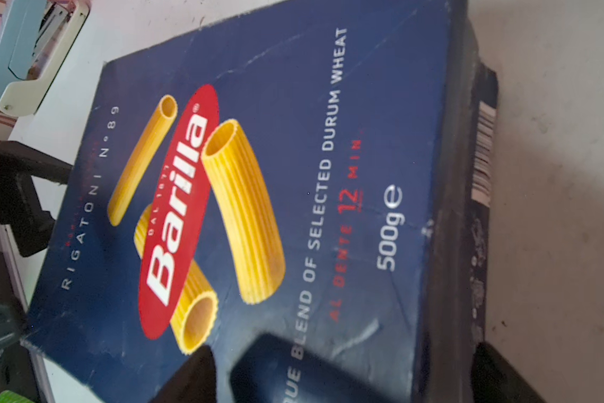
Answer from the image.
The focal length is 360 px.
Question: How far must the jaws travel forward to reach the level of the dark blue rigatoni box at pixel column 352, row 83?
1) 4 centimetres
2) 2 centimetres
Answer: 1) 4 centimetres

Question: Would the gripper still be short of the barcode after advancing 5 centimetres in the direction it points?
1) No
2) Yes
Answer: 2) Yes

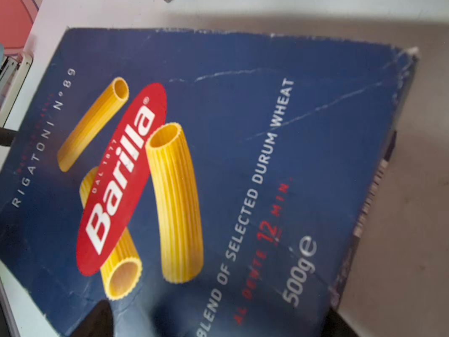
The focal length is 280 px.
Question: How far must the jaws travel forward to reach the level of the dark blue rigatoni box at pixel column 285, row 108?
1) 6 centimetres
2) 3 centimetres
Answer: 2) 3 centimetres

